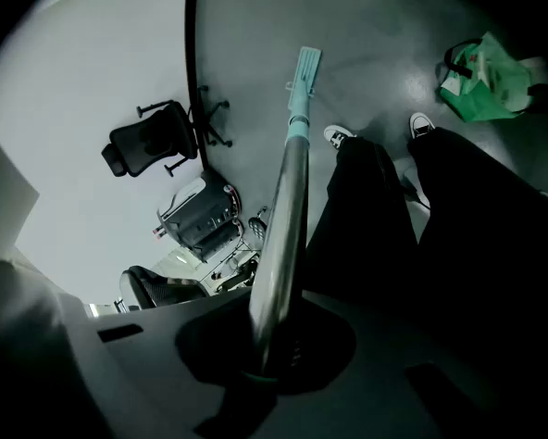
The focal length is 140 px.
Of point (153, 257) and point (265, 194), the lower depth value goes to point (265, 194).
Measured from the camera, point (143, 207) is 161 cm away.
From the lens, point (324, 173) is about 85 cm away.
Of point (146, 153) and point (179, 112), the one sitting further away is point (146, 153).
